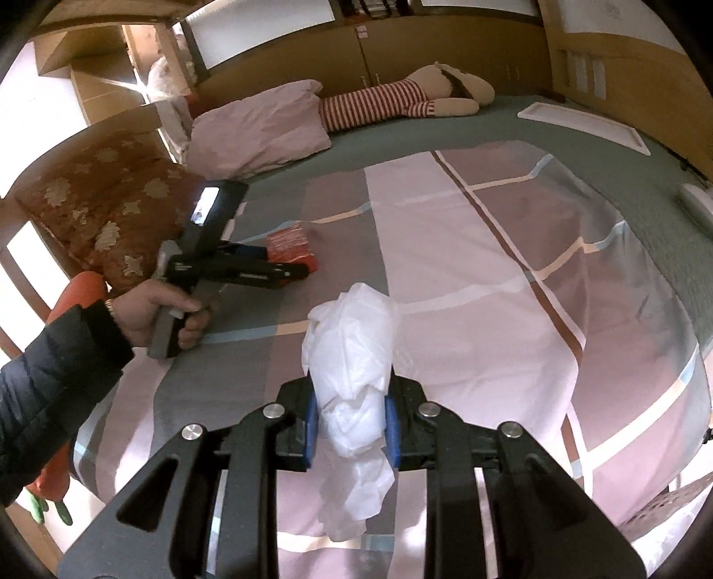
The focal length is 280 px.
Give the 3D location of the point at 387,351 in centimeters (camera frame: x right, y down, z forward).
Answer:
(1.3, 2.3, 9.9)

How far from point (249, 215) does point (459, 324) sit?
0.46 metres

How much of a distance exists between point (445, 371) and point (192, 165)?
3.062ft

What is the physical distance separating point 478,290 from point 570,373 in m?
0.12

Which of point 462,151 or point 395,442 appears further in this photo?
point 462,151

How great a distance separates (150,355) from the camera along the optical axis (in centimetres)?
24.7

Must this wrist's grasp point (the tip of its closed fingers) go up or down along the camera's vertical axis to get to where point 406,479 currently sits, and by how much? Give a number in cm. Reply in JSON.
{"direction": "down", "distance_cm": 9.3}

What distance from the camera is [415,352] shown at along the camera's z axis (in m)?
0.22

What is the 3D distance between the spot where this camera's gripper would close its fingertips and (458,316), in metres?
0.14

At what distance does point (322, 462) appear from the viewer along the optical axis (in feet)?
0.57

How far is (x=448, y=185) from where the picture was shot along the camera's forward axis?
40.2cm

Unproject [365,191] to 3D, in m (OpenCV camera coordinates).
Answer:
(0.021, -0.169, 0.454)

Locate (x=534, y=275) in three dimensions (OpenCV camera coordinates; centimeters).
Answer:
(18.5, -1.4, 23.7)

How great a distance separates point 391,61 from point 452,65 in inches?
11.69

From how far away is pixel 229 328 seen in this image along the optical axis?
0.995ft

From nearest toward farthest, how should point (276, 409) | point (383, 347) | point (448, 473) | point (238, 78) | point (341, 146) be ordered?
1. point (448, 473)
2. point (276, 409)
3. point (383, 347)
4. point (341, 146)
5. point (238, 78)

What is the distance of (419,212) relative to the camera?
36.6 centimetres

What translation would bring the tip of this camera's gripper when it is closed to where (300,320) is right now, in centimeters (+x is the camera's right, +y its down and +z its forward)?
(-5.6, -0.4, 15.4)

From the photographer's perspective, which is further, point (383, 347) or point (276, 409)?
point (383, 347)

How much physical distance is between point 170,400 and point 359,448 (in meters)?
0.28

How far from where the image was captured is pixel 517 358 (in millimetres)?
187

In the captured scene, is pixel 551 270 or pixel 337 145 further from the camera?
pixel 337 145

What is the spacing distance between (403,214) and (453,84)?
0.80 m

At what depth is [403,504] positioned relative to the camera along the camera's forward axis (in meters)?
0.14

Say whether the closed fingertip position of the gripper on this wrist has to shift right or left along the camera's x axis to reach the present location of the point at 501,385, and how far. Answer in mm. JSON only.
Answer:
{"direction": "right", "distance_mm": 111}

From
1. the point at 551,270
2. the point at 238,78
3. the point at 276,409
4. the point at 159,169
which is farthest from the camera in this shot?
the point at 238,78

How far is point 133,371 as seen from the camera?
29.2cm
